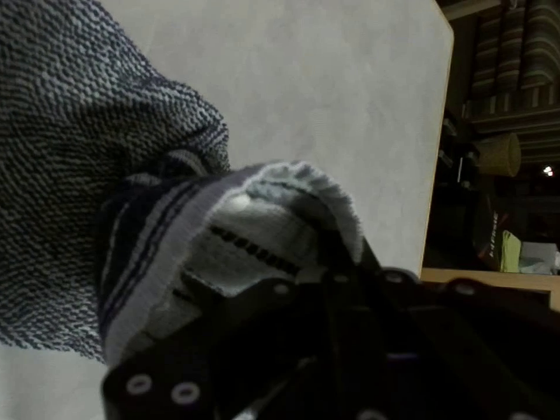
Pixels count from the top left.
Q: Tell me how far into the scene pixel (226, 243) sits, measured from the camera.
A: 15.5 cm
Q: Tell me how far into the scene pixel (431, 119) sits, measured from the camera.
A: 51.8 cm
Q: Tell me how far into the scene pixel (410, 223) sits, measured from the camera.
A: 47.9 cm
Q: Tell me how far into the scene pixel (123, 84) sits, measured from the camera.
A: 19.5 cm
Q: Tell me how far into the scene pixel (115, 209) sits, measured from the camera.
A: 16.8 cm
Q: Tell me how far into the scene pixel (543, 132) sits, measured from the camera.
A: 276.9 cm
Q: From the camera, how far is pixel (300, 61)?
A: 33.5 cm
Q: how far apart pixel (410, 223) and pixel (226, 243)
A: 36.3 cm
